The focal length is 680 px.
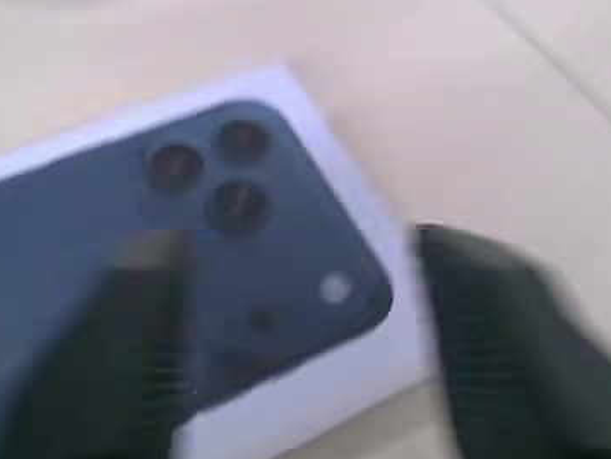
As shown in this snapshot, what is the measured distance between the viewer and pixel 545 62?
0.783 ft

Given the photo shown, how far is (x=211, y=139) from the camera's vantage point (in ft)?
0.612

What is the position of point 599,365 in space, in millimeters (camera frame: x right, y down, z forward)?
(29, 13, 70)

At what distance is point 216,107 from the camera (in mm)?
196

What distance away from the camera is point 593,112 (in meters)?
0.228

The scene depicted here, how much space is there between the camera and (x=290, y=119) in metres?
0.204

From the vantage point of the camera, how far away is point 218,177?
178mm

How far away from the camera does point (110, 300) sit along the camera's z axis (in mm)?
72

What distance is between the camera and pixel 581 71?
0.238m

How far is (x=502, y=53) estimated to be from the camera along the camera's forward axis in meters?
0.239
